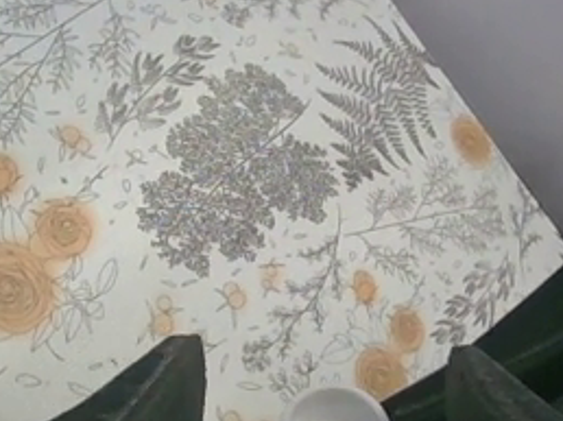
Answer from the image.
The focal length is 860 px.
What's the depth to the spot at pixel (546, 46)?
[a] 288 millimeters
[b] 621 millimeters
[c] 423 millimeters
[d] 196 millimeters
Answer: b
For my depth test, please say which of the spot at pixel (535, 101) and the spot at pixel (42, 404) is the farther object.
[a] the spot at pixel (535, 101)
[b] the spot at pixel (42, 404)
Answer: a
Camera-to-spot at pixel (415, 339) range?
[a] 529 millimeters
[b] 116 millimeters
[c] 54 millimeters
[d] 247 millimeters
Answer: a
